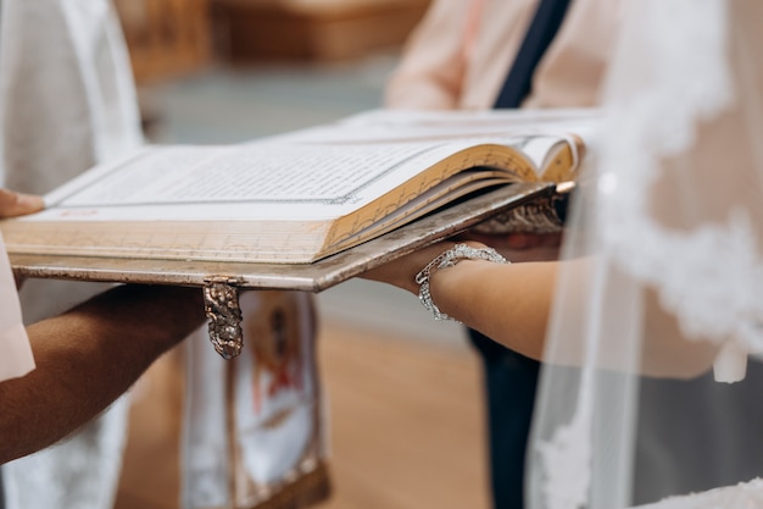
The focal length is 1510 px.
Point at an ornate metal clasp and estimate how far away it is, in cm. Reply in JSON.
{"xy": [224, 315], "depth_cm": 102.2}
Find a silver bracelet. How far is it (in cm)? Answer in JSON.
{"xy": [450, 263], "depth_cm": 107.5}
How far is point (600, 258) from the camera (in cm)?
103.7
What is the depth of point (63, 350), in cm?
110.2
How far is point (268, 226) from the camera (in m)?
1.043
